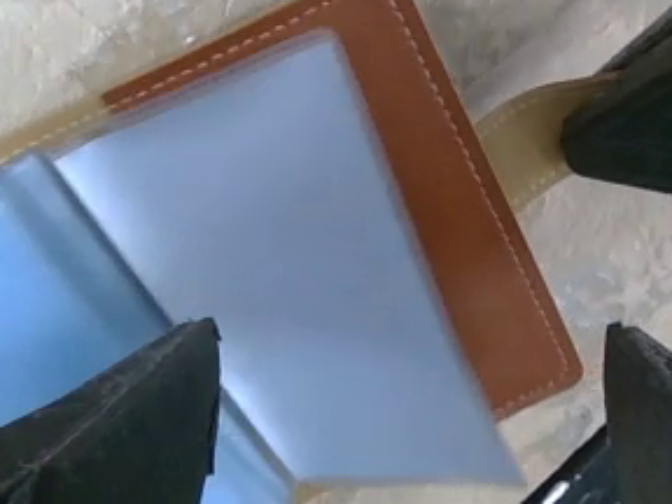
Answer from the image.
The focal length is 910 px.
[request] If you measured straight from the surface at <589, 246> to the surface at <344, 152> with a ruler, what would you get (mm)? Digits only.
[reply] 99
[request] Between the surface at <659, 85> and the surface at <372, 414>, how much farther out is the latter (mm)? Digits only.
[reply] 37
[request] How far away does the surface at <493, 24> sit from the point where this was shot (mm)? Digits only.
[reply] 207
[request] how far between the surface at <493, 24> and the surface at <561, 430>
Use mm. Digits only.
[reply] 112
